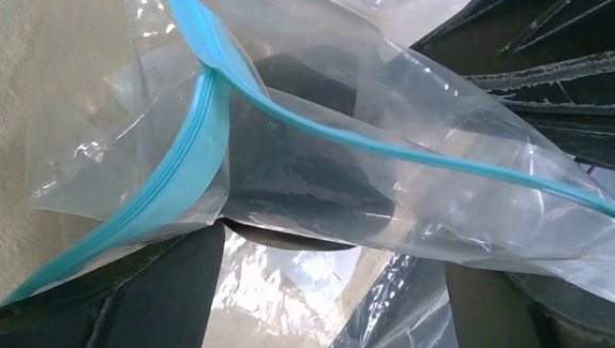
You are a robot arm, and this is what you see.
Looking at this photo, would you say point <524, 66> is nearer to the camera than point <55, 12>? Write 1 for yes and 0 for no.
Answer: 1
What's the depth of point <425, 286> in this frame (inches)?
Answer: 11.0 in.
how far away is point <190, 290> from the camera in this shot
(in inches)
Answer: 4.8 in.
